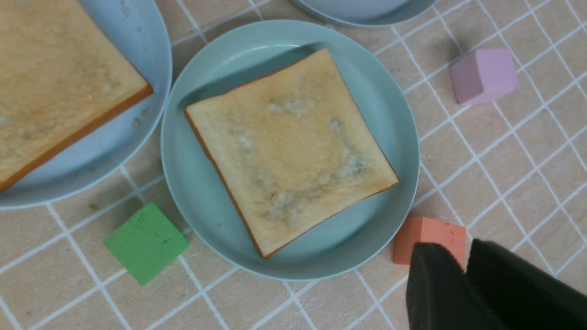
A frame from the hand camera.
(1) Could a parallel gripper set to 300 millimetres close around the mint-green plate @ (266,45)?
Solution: Yes.
